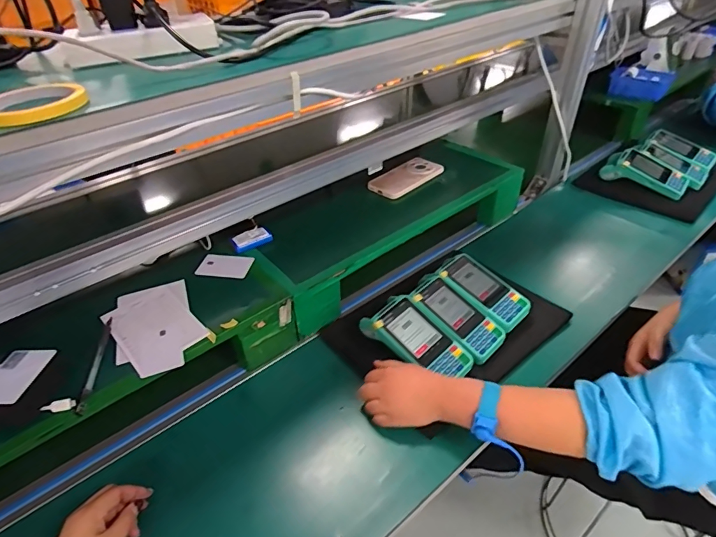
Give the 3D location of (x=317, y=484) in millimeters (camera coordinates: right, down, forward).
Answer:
(-51, 268, 543)

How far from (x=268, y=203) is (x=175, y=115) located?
0.825ft

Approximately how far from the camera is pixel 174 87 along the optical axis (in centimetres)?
44.9

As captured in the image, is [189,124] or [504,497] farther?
[504,497]

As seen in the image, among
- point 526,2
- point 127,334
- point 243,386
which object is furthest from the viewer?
point 526,2

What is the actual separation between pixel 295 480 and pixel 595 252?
0.721 meters

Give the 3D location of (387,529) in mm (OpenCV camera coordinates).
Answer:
(33, 298, 502)

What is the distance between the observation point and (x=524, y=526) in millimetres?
1173

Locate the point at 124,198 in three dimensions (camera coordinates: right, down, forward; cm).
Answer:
(-43.3, -13.0, 79.3)

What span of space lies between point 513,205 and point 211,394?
2.414ft

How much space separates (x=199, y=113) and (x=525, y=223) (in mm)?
722

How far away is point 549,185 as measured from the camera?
1.048 metres

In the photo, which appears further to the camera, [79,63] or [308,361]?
[308,361]

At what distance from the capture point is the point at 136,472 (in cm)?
54.0

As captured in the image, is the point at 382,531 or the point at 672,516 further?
the point at 672,516

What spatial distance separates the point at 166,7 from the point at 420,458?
0.724m

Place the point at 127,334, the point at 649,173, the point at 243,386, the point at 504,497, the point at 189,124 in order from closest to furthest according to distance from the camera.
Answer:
1. the point at 189,124
2. the point at 127,334
3. the point at 243,386
4. the point at 649,173
5. the point at 504,497

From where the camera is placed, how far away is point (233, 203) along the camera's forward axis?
655 millimetres

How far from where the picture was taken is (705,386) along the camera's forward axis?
0.468 m

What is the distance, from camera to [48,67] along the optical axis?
1.781ft

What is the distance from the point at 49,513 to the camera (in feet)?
1.714

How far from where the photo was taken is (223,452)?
57.3cm

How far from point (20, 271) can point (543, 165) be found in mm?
1004
